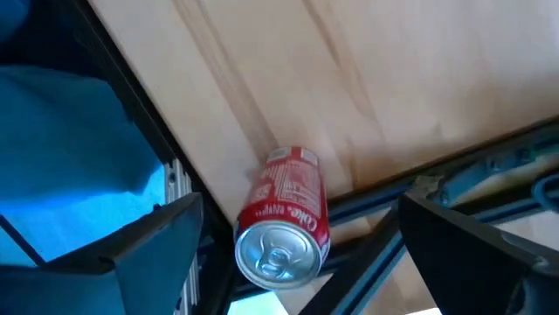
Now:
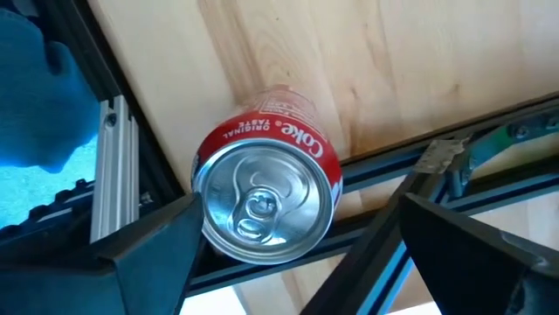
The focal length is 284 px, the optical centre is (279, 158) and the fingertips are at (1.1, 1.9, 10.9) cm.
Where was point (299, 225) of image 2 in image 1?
[301, 268]
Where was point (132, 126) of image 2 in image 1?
[186, 179]
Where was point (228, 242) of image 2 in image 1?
[257, 277]
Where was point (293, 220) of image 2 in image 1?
[297, 265]
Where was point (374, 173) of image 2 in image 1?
[371, 203]
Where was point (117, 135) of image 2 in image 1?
[177, 187]
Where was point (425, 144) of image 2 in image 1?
[412, 179]
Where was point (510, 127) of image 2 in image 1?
[486, 162]
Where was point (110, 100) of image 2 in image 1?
[170, 162]
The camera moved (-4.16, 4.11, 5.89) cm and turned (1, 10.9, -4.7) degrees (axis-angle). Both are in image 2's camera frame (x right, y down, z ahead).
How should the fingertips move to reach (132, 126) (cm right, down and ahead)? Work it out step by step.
Match in image 1: (186, 179)
Lens distortion: small
Corrected for the turn = (186, 179) rotated by (-1, -10.9, 4.7) degrees = (119, 175)
Disparity in y = 175 − 126 = 49 px
Pixels from centre = 175 − 158 = 17 px
Depth = (focal length × move down − pixels from centre × move ahead) ÷ disparity = (284 × 4.11 − 17 × 5.89) ÷ 49 = (1167.24 − 100.13) ÷ 49 = 1067.11 ÷ 49 = 21.8 cm
Right of the camera = (x − centre x) × depth ÷ focal length = (132 − 279) × 21.8 ÷ 284 = -11.3 cm
Down from the camera = (y − centre y) × depth ÷ focal length = (126 − 158) × 21.8 ÷ 284 = -2.5 cm
From the fingertips = (right, down, depth) − fingertips = (-11.3, -2.5, 21.8) − (1.1, 1.9, 10.9) = (-12.4, -4.4, 10.9) cm
Between the fingers? no
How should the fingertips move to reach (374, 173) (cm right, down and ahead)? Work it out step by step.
Match in image 1: (371, 203)
Lens distortion: small
Corrected for the turn = (371, 203) rotated by (-1, -10.9, 4.7) degrees = (310, 211)
Disparity in x = 310 − 374 = -64 px
Pixels from centre = 310 − 279 = 31 px
Depth = (focal length × move right − pixels from centre × move ahead) ÷ disparity = (284 × (-4.16) − 31 × 5.89) ÷ (-64) = (-1181.44 − 182.59) ÷ (-64) = -1364.03 ÷ (-64) = 21.3 cm
Right of the camera = (x − centre x) × depth ÷ focal length = (374 − 279) × 21.3 ÷ 284 = 7.1 cm
Down from the camera = (y − centre y) × depth ÷ focal length = (173 − 158) × 21.3 ÷ 284 = 1.1 cm
From the fingertips = (right, down, depth) − fingertips = (7.1, 1.1, 21.3) − (1.1, 1.9, 10.9) = (6.0, -0.8, 10.4) cm
Between the fingers? no
